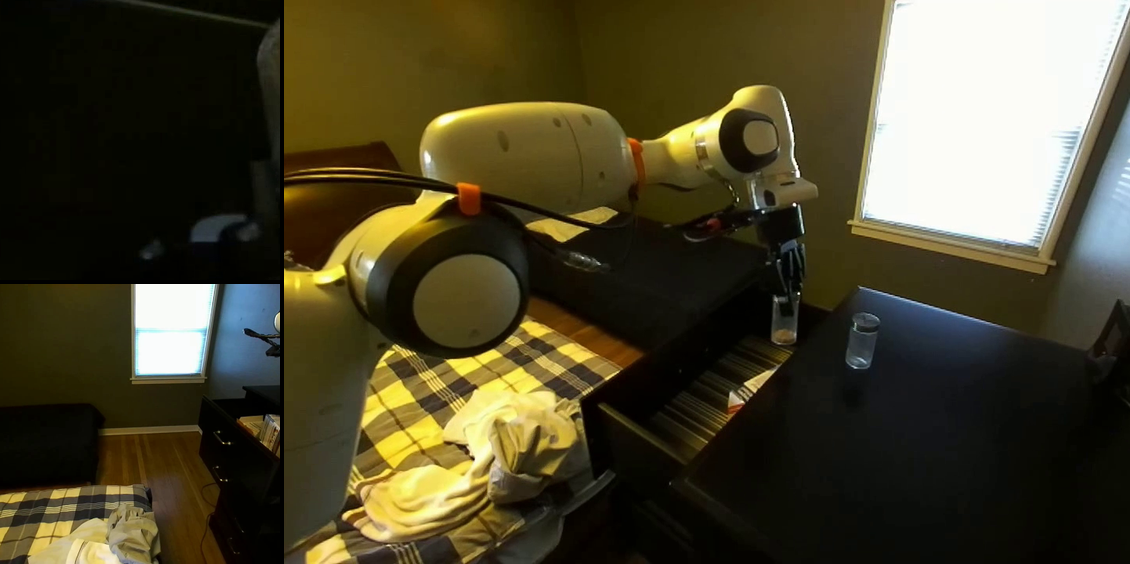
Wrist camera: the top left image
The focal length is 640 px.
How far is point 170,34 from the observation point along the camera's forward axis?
0.865 feet

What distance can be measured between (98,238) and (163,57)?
0.12 metres

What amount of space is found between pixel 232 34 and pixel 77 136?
9.6cm

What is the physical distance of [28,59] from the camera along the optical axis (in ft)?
0.95

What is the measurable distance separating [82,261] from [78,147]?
81mm

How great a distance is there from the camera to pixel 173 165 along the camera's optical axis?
307 mm

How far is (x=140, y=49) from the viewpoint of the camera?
0.27m

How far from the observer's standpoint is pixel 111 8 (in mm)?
264

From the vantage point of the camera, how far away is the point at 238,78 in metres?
0.27

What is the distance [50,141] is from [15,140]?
18 mm

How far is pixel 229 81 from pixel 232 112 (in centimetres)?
1.6

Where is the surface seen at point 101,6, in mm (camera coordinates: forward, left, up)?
(264, 15, 54)

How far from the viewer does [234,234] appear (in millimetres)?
124

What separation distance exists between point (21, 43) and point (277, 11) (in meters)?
0.11

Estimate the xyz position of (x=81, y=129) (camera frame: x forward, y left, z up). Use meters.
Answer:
(0.308, 0.027, 0.005)

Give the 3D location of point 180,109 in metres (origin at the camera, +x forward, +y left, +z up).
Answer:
(0.286, -0.018, 0.014)

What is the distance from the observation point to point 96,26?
0.27 m

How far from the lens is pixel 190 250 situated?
0.410ft
